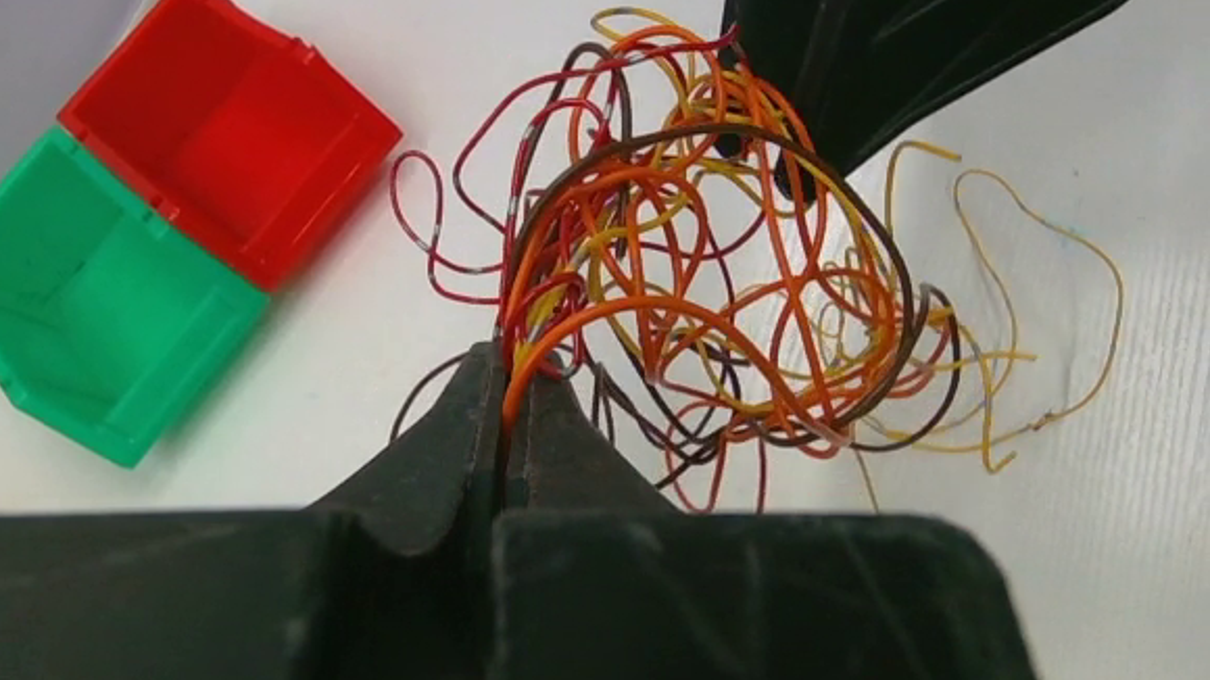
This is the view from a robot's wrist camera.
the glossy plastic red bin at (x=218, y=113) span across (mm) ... 120
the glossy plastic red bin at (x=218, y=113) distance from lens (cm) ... 55.8
